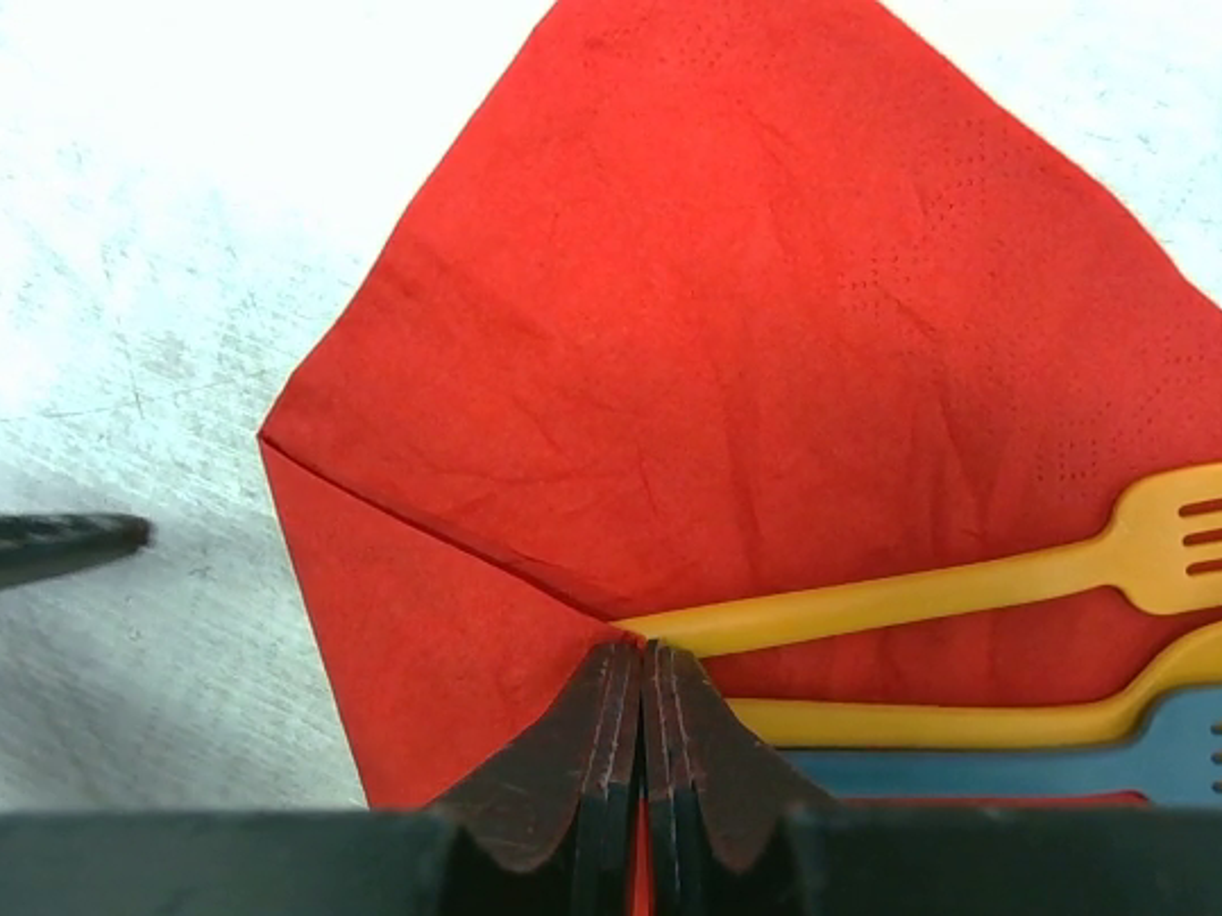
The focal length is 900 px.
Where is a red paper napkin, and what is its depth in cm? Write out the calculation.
Pixel: (742, 311)
Endpoints: (273, 482), (1089, 180)
Apparent span = sqrt((1089 - 273)^2 + (482 - 180)^2) = 870 px
Real span: about 14.3 cm
Distance = focal length * real span / apparent span = 900 * 14.3 / 870 = 14.8 cm
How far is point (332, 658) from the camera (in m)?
0.163
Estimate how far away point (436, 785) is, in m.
0.165
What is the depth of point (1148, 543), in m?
0.139
